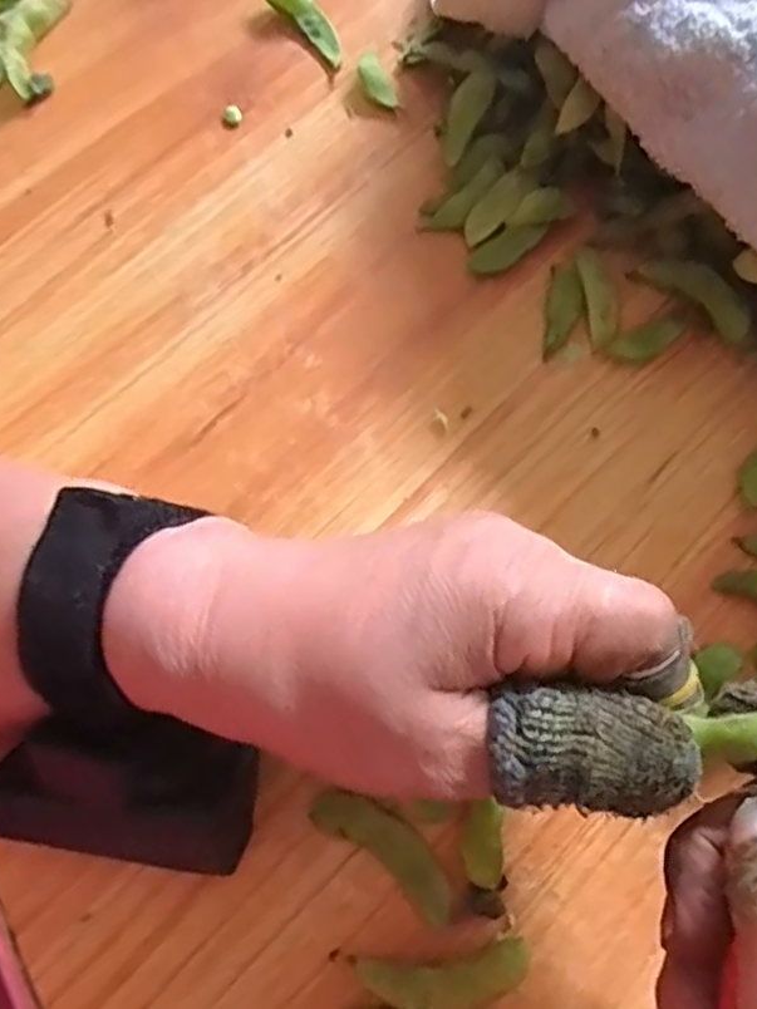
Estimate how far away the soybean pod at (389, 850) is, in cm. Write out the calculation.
Edge pixels: (319, 793), (452, 908)
Physical size ≈ 5.2 cm
Apparent size = √((452 − 319)² + (908 − 793)²) = 176 px
Focal length ≈ 790 px
Depth = focal length × physical size / apparent size = 790 × 5.2 / 176 = 23.3 cm
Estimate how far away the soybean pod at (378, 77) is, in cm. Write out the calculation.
Edge pixels: (360, 56), (396, 109)
Physical size ≈ 2.6 cm
Apparent size = √((396 − 360)² + (109 − 56)²) = 64 px
Depth = focal length × physical size / apparent size = 790 × 2.6 / 64 = 32.1 cm
